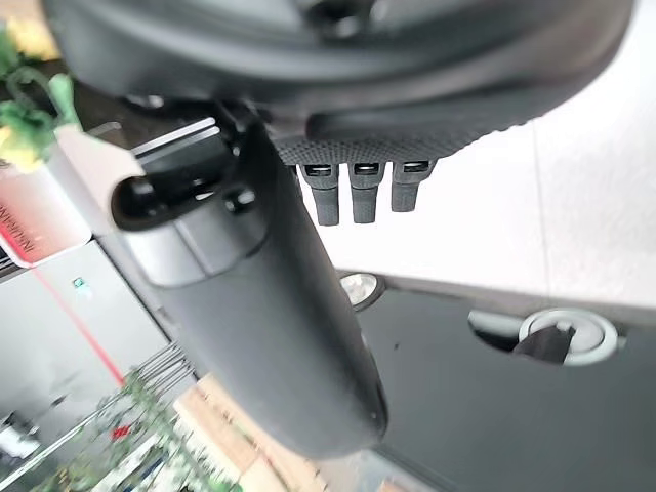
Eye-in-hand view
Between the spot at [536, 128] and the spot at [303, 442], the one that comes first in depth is the spot at [303, 442].
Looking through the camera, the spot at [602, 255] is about 480 mm away.
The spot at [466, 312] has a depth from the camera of 619 mm.
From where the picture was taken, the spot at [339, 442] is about 76 mm away.
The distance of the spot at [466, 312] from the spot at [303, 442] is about 619 mm.
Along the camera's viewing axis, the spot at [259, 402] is 66 mm out.
